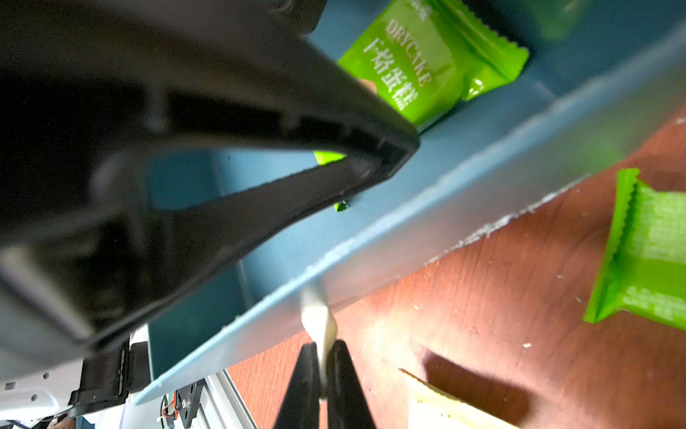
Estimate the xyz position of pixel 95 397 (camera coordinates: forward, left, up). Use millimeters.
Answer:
(341, 329, -227)

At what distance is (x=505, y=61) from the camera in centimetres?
11.1

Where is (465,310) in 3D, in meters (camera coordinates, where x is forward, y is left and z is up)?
(0.141, -0.062, -0.045)

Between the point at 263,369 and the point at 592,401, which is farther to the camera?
the point at 263,369

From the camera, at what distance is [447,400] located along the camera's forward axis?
12.7cm

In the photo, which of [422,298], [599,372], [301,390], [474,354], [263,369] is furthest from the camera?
[263,369]

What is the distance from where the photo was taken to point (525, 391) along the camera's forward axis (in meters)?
0.12

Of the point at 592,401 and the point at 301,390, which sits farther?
the point at 592,401

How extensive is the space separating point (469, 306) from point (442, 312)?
0.01 meters

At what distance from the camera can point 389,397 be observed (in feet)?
0.54

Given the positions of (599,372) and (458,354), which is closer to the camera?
(599,372)

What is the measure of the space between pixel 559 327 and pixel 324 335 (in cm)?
9.9

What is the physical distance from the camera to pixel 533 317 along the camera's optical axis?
0.398 feet

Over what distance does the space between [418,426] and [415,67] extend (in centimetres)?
15.8

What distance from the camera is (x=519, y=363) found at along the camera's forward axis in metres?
0.12

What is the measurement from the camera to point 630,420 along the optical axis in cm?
10.0

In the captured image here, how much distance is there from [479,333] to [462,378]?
2.4 centimetres

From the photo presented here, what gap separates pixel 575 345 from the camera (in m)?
0.11

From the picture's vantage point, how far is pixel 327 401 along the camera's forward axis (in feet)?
0.24

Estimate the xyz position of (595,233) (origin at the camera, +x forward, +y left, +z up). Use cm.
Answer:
(11.1, -9.9, -0.7)

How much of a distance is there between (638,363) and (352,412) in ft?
0.35

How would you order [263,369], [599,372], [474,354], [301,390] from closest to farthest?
[301,390] < [599,372] < [474,354] < [263,369]

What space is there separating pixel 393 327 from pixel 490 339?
55 mm
